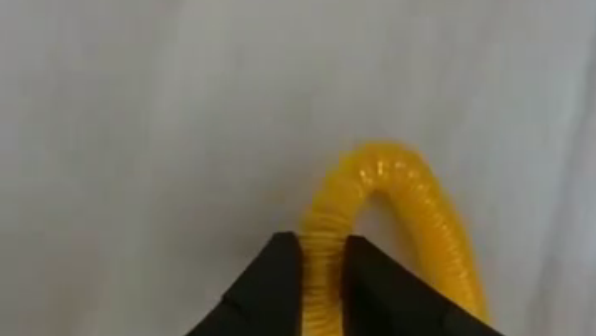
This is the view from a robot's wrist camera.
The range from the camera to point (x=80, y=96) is 4.0 inches.
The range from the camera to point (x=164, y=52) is 4.2 inches.
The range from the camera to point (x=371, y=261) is 3.6 inches.
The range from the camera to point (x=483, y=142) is 4.7 inches.
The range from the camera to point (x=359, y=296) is 3.3 inches.
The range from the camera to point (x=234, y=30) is 4.3 inches.
